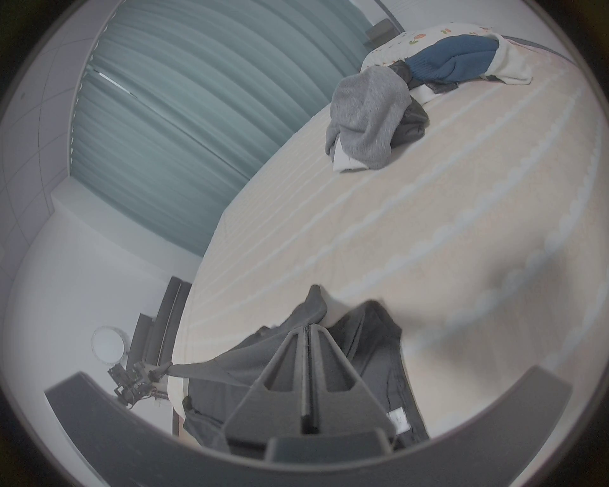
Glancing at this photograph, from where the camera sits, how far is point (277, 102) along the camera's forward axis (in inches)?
39.41

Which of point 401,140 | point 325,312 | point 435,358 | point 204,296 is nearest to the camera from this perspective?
point 435,358

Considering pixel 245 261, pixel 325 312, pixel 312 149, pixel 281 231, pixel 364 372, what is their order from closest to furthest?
pixel 364 372
pixel 325 312
pixel 281 231
pixel 245 261
pixel 312 149

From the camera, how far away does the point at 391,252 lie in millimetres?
165

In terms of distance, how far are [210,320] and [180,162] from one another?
61.77 inches

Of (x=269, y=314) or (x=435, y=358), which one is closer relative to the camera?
(x=435, y=358)

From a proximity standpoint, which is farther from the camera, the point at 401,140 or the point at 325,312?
the point at 401,140

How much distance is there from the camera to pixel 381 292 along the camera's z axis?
15.3 centimetres

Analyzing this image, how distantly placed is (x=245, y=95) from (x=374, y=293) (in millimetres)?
1495

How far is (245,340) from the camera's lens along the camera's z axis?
0.258 meters

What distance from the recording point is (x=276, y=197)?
1.750ft

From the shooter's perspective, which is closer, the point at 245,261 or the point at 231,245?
the point at 245,261

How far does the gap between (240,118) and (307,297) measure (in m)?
1.451

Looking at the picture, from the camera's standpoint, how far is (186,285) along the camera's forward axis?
6.358 ft

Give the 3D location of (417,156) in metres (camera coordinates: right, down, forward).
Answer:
(0.165, -0.127, 0.193)

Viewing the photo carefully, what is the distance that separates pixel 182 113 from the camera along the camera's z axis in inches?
36.85

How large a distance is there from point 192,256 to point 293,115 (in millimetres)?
2358

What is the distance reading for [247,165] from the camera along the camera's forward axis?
4.440 ft

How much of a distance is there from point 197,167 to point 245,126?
0.621 m

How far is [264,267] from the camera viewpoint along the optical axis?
1.165 ft

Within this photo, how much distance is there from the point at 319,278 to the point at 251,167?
1.455m

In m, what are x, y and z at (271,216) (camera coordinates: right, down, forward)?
(-0.099, -0.080, 0.482)

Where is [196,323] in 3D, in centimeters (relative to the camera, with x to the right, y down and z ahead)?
(-43.7, 32.3, 55.0)
